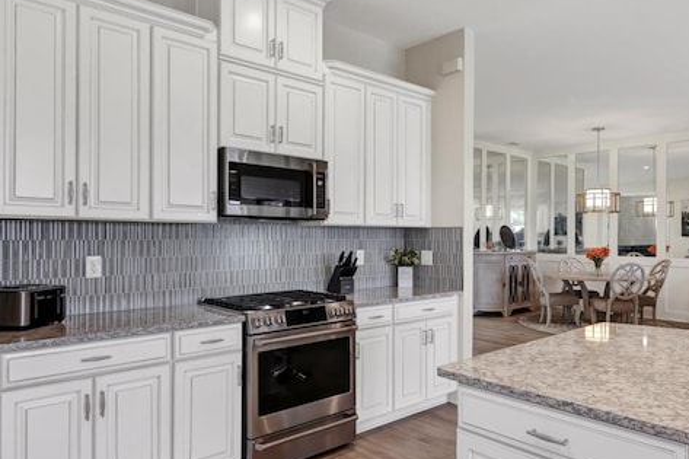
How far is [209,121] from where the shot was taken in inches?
115

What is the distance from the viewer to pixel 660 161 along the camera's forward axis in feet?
24.8

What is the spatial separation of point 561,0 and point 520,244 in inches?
242

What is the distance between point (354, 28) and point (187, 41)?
1576mm

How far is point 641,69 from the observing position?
4.74m

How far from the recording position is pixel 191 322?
2.55 metres

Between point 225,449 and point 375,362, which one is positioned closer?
point 225,449

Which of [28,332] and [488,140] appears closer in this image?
[28,332]

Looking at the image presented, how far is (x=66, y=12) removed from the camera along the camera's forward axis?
249 centimetres

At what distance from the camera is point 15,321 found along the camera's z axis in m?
2.29

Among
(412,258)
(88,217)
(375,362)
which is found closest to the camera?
(88,217)

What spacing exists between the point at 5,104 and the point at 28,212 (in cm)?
46

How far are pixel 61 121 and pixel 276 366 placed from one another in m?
1.56

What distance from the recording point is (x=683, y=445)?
108 cm

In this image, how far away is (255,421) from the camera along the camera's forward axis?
272cm

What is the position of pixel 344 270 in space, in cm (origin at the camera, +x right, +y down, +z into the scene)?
(1, 29, 371)

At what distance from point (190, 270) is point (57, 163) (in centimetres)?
97

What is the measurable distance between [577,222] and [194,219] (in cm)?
756

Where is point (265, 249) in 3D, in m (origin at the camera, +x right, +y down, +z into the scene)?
(-0.52, 0.14, 3.54)

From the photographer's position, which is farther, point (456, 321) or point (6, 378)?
point (456, 321)

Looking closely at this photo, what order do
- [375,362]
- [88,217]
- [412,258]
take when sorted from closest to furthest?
[88,217]
[375,362]
[412,258]

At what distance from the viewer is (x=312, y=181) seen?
3.29 meters

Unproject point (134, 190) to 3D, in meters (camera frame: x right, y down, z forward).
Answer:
(-1.03, -0.19, 2.68)
